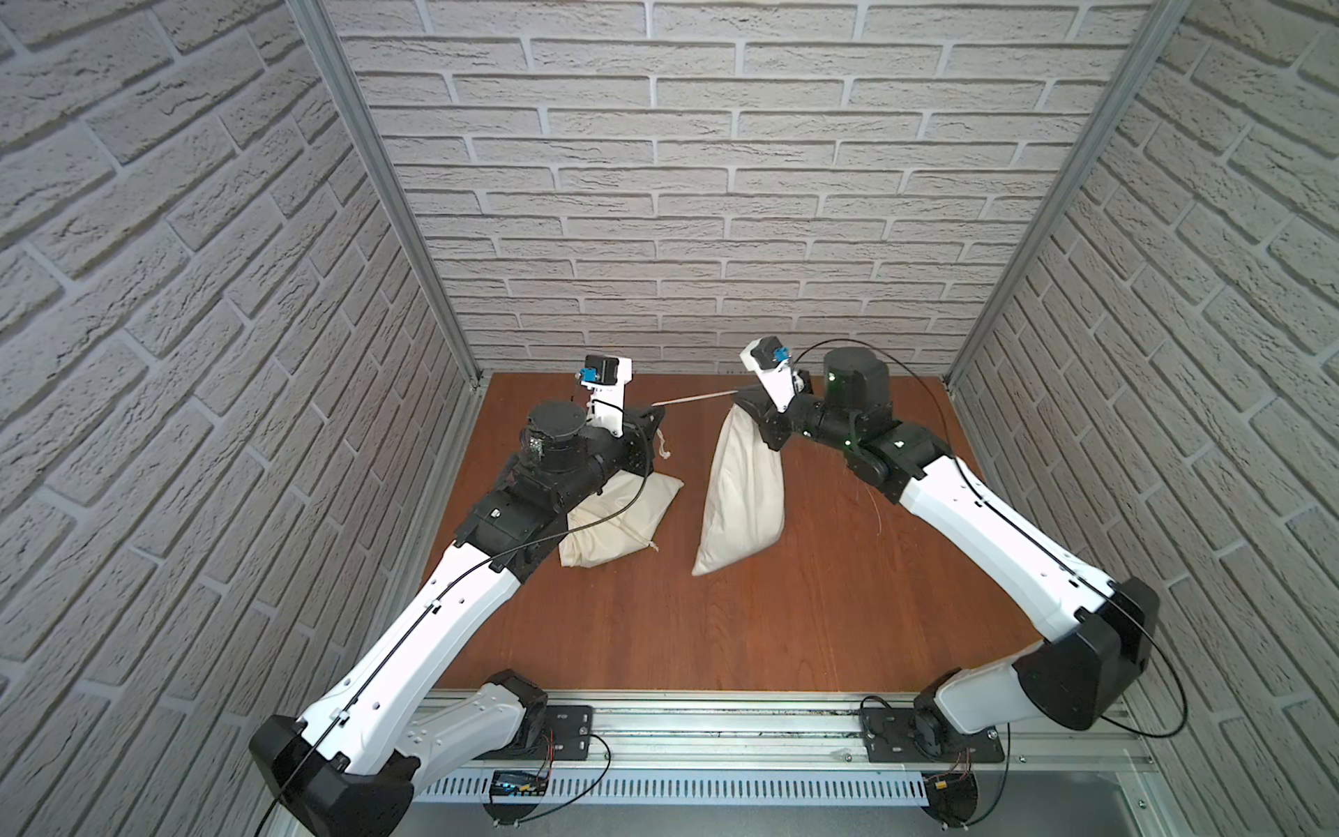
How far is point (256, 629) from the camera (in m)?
0.650
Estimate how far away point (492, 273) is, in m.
1.055
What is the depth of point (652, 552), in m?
0.941
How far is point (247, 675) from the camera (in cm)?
63.8
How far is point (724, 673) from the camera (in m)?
0.815
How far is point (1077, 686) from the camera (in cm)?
42.2
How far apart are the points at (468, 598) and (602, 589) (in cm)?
48.1
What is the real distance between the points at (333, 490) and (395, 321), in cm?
33.9
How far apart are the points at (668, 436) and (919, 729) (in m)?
0.520
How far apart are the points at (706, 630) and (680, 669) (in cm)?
7.6
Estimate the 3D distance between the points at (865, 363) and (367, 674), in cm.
54.7
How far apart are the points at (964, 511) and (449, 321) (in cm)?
106.1
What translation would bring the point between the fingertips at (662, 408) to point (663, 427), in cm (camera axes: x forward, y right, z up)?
1.1, 0.0, -2.6
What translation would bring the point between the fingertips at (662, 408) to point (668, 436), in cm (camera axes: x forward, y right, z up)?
1.7, 0.7, -3.8
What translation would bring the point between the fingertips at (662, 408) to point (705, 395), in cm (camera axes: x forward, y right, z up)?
2.7, 5.7, 1.8
